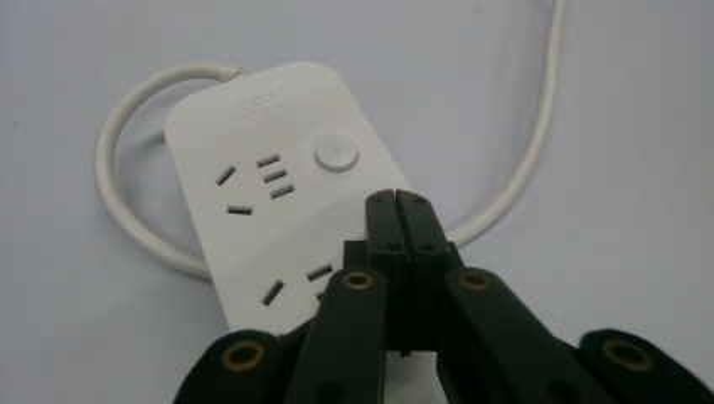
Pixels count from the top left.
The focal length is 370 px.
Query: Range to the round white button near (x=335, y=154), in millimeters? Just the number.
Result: 122
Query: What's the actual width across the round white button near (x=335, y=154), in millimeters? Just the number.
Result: 14
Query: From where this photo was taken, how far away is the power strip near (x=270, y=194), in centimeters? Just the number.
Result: 11.7
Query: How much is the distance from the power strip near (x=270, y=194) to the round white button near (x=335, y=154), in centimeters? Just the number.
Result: 2.5
